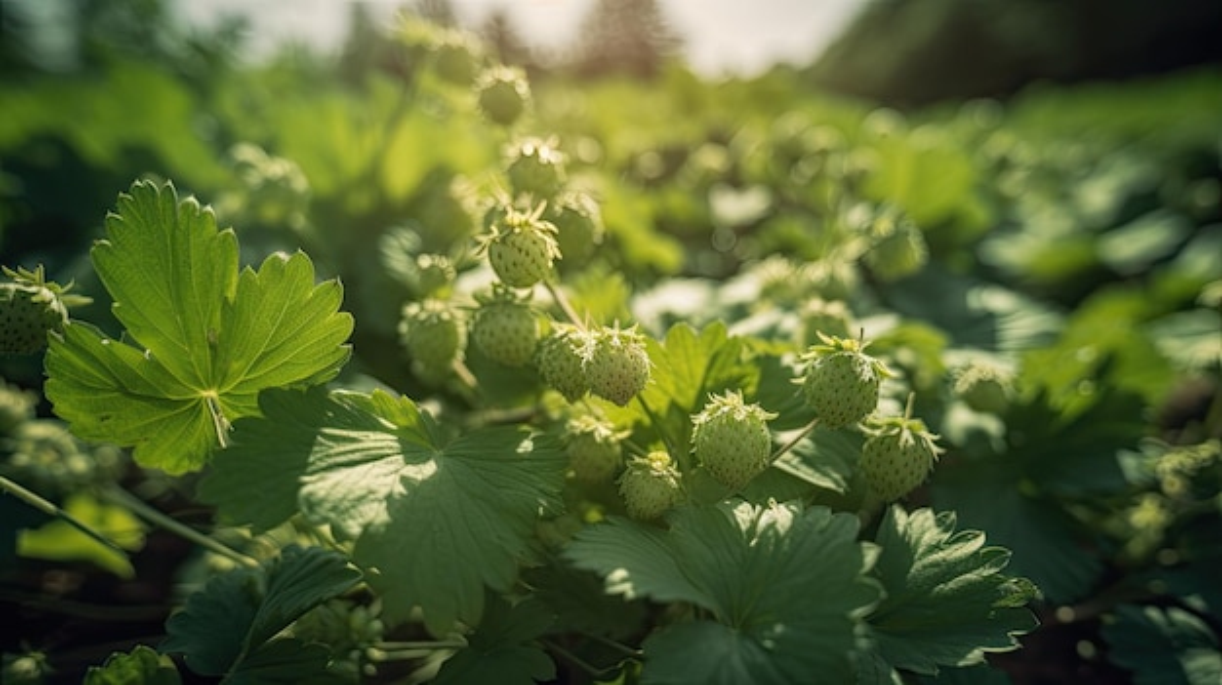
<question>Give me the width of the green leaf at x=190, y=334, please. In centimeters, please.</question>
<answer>6.1 cm</answer>
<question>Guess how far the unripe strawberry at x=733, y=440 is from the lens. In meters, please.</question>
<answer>0.222 m</answer>
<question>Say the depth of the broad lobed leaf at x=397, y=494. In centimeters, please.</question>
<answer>21.5 cm</answer>
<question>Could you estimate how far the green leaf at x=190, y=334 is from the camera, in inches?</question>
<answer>9.2 in</answer>
